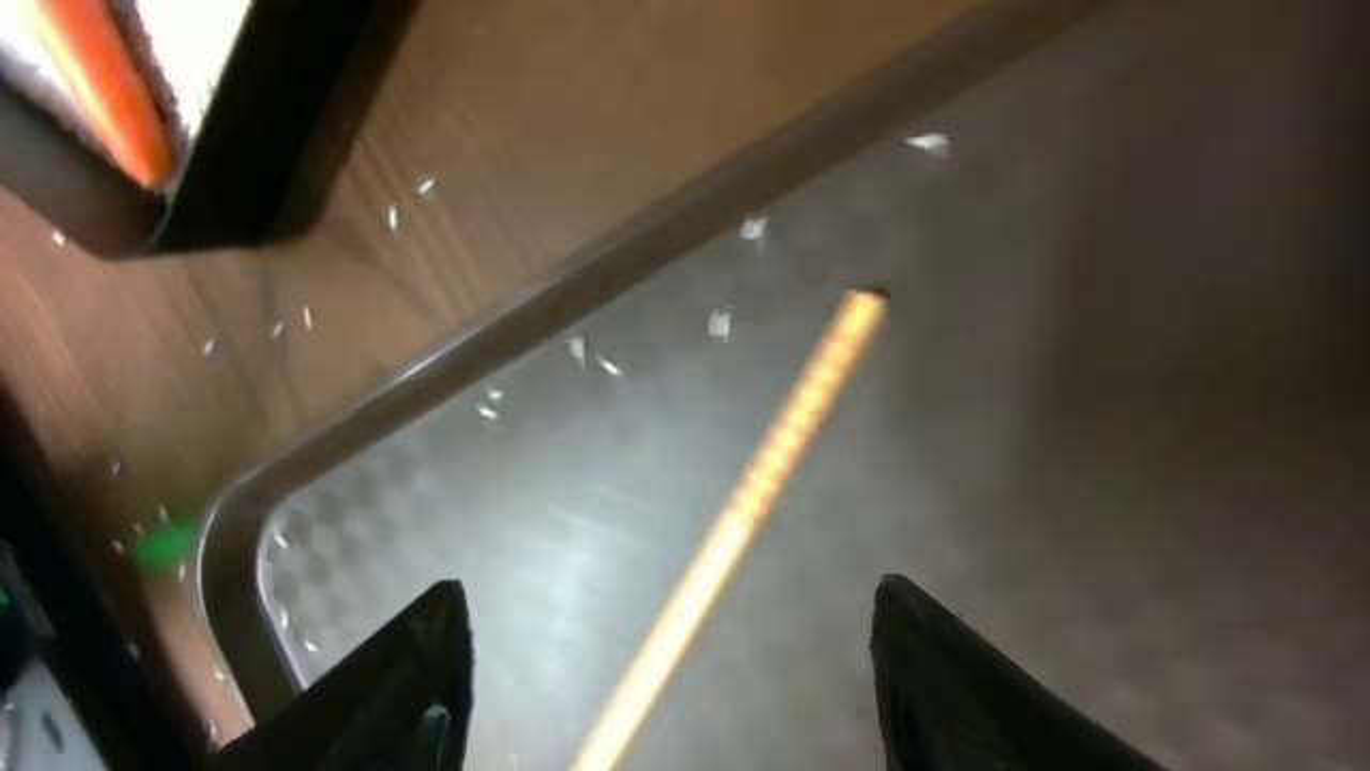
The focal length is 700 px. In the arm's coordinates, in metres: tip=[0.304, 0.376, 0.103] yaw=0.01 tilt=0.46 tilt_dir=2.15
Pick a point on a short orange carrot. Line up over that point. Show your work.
Short orange carrot: at (120, 127)
Spot straight below the gripper: (777, 488)
Gap right in the picture: about -0.229 m
Gap up in the picture: about 0.116 m
Picture right, in the arm's axes = (cos(yaw), sin(yaw)) = (cos(0.01), sin(0.01)) = (1.000, 0.010)
Picture up, in the arm's axes = (-sin(yaw), cos(yaw)) = (-0.010, 1.000)
Move = gap right * picture right + gap up * picture up = -0.229 * (1.000, 0.010) + 0.116 * (-0.010, 1.000) = (-0.230, 0.114) m
Target = tip + move = (0.304, 0.376) + (-0.230, 0.114) = (0.074, 0.490) m
Length of the move = sqrt((-0.230)^2 + 0.114^2) = 0.257 m
Lined up before the move (within 0.02 m)? 0.257 >= 0.02, so no
